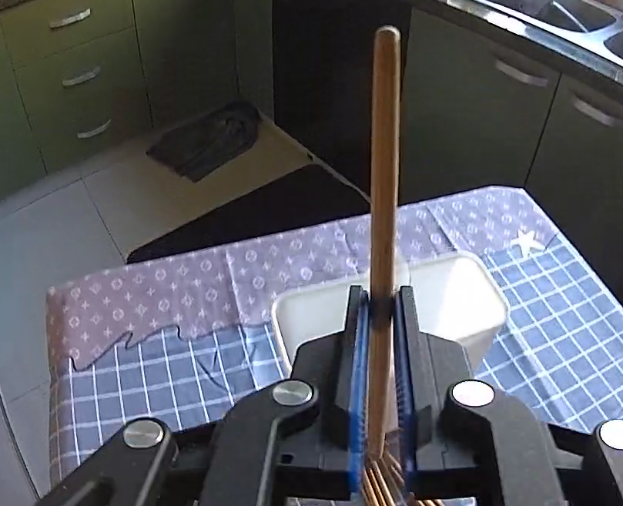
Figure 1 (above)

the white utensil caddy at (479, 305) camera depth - 29.5cm
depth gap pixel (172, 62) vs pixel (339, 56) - 36.1cm
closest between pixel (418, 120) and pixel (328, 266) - Pixel (328, 266)
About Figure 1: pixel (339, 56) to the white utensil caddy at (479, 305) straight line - 116.6cm
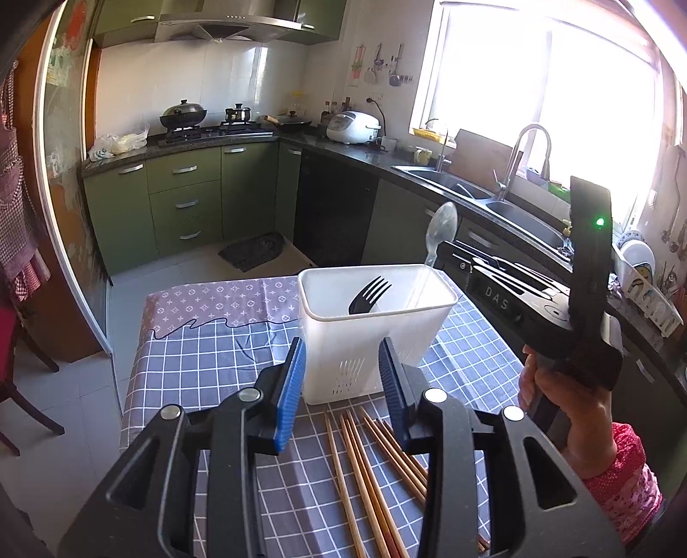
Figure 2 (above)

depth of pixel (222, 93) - 148.5cm
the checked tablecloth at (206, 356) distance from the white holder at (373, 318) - 24.8cm
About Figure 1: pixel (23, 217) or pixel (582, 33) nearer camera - Pixel (582, 33)
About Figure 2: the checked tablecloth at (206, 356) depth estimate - 31.6cm
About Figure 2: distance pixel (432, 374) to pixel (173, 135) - 184.8cm
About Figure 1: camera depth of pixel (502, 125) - 94.7cm
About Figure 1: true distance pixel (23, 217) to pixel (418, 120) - 148.1cm
